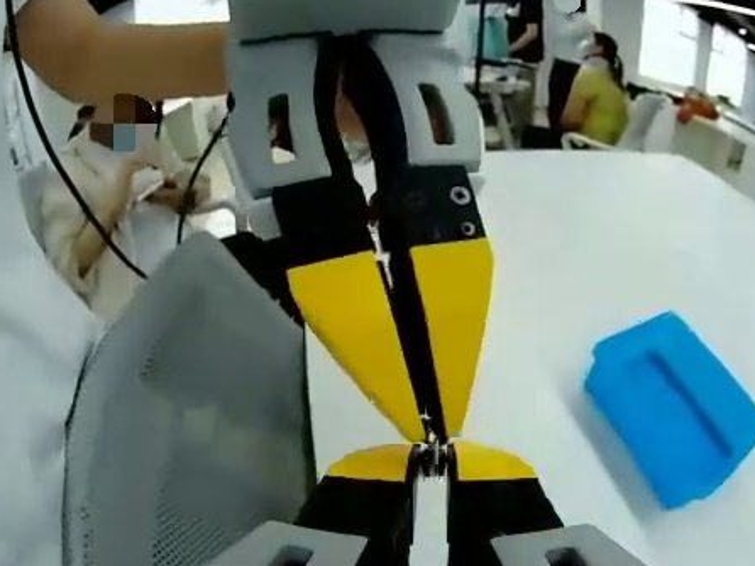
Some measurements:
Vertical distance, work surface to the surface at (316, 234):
22.9 centimetres
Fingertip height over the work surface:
14.8 centimetres
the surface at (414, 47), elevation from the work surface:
26.8 centimetres
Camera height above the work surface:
27.3 centimetres
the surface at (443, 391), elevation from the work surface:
19.9 centimetres
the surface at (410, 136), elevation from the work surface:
24.4 centimetres
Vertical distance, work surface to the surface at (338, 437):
0.0 centimetres
